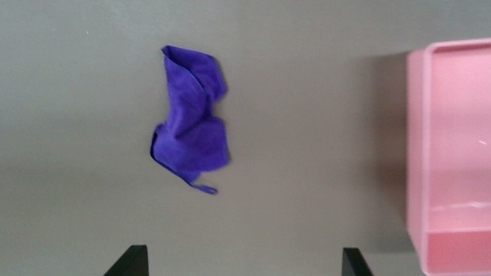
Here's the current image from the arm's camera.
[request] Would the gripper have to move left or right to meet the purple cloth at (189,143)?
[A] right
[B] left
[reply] [B]
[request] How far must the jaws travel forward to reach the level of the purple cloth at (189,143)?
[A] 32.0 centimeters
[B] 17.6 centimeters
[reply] [A]
